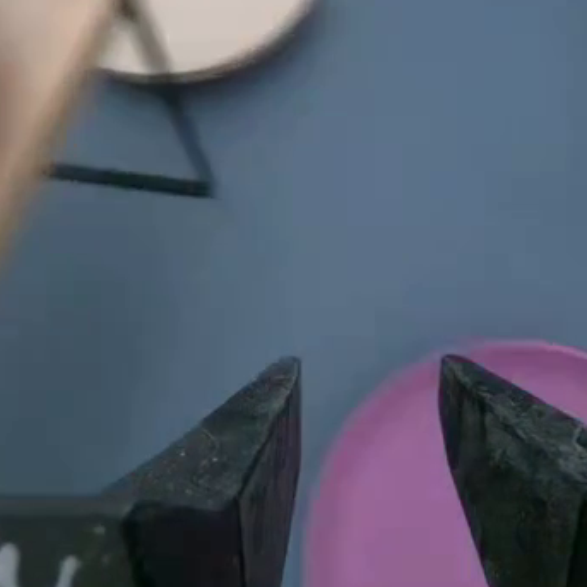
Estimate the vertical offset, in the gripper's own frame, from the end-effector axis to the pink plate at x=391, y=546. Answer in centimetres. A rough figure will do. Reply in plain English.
In the tool frame, the vertical correction needed to align with the pink plate at x=391, y=546 is 14 centimetres down.
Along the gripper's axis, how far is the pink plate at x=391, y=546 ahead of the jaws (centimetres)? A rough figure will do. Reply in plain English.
The approach depth from the fingertips to the pink plate at x=391, y=546 is about 11 centimetres.
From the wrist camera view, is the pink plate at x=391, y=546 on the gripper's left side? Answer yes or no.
no
